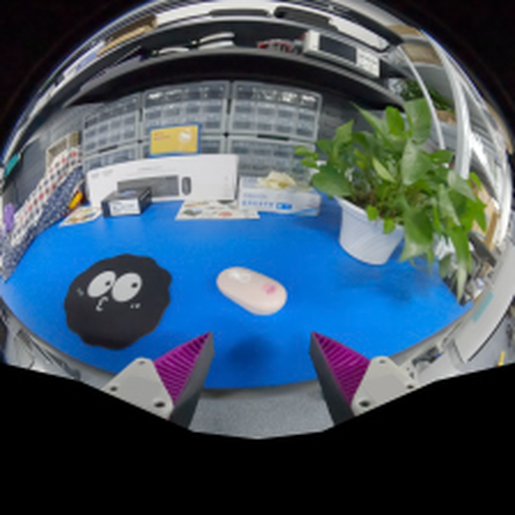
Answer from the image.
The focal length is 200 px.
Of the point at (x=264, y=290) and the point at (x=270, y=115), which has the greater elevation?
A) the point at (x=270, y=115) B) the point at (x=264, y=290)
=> A) the point at (x=270, y=115)
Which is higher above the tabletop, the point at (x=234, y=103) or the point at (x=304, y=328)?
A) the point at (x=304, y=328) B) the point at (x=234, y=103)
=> B) the point at (x=234, y=103)
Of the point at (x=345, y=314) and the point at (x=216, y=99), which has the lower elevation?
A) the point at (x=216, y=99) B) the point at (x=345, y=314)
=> B) the point at (x=345, y=314)
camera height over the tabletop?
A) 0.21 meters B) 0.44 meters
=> A) 0.21 meters
